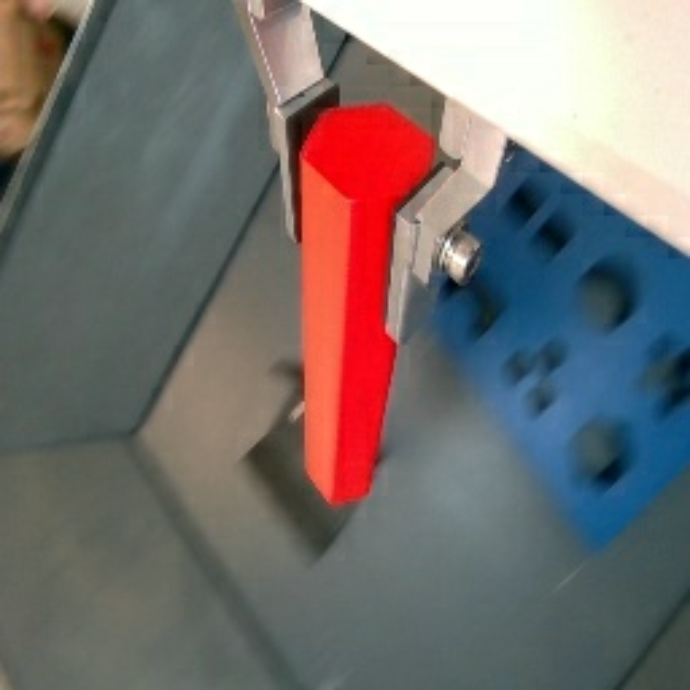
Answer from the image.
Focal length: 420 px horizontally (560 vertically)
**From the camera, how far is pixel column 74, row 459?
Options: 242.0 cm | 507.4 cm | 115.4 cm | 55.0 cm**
55.0 cm

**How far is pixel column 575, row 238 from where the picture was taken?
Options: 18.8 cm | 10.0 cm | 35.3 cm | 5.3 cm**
35.3 cm

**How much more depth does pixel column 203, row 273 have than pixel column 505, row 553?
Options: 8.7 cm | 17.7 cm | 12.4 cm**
12.4 cm

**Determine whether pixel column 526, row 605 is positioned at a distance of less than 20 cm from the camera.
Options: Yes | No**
No

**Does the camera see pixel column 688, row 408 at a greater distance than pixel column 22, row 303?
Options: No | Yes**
No

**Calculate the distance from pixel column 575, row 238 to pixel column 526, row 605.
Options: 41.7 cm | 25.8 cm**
25.8 cm

